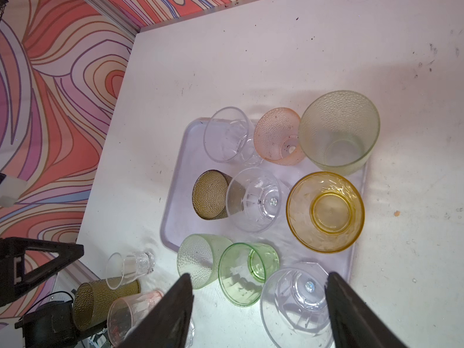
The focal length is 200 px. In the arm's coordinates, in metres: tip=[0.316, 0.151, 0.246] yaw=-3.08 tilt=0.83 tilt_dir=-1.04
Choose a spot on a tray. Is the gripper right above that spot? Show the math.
Tray: pixel (182, 223)
Where the gripper would land: (310, 251)
Error right in the image ≈ -0.288 m
Error up in the image ≈ 0.030 m
Image right, in the arm's axes = (cos(yaw), sin(yaw)) = (cos(-3.08), sin(-3.08)) = (-0.998, -0.062)
Image up, in the arm's axes = (-sin(yaw), cos(yaw)) = (0.062, -0.998)
Move = error right × image right + error up × image up = -0.288 × (-0.998, -0.062) + 0.030 × (0.062, -0.998) = (0.289, -0.012) m
Goal = tip + move = (0.316, 0.151) + (0.289, -0.012) = (0.605, 0.139) m
Length of the move = √(0.289² + (-0.012)²) = 0.289 m
Lined up (within 0.02 m)? 0.289 ≥ 0.02, so no
